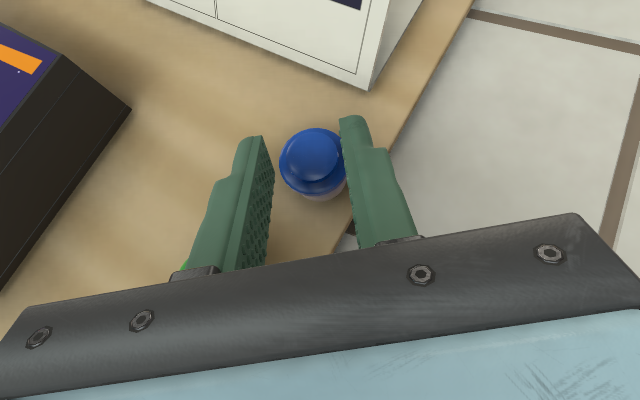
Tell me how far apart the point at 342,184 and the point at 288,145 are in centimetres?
3.5

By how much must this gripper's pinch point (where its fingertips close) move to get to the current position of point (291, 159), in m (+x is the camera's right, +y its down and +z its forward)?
(-0.007, 0.003, 0.017)

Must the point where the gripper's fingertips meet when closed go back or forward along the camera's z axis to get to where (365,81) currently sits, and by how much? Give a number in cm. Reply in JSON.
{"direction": "forward", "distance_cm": 4.9}

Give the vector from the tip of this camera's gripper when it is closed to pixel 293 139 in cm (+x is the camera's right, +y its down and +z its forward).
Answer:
(-0.7, -0.8, 2.6)

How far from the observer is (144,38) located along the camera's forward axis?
24.6 cm

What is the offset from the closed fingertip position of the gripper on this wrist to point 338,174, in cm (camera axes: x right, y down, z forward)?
(1.5, 1.0, 1.8)

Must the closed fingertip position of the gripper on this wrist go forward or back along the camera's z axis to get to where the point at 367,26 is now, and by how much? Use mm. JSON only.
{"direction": "forward", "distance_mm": 29}

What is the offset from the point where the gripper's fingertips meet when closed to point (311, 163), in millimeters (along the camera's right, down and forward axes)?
(2, 6, 15)

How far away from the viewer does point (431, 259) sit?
2.43 inches

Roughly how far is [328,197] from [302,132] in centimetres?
3.6

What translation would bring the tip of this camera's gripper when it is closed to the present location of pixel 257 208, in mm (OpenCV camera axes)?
(-14, 25, -34)

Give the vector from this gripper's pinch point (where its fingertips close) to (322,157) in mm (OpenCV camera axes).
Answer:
(7, 3, 15)

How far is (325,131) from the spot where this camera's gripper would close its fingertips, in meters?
0.029

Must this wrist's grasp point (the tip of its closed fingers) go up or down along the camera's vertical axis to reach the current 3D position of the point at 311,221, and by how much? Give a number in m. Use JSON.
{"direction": "down", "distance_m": 0.034}

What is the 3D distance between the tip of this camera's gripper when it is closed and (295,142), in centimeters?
2.1

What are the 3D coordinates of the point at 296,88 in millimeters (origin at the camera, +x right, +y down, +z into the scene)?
(-14, -68, 217)

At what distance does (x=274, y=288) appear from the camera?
64 millimetres

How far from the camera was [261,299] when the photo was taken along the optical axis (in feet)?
0.206

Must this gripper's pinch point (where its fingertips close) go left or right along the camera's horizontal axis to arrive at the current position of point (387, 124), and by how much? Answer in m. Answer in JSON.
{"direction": "right", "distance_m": 0.044}

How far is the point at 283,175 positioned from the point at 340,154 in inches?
1.16
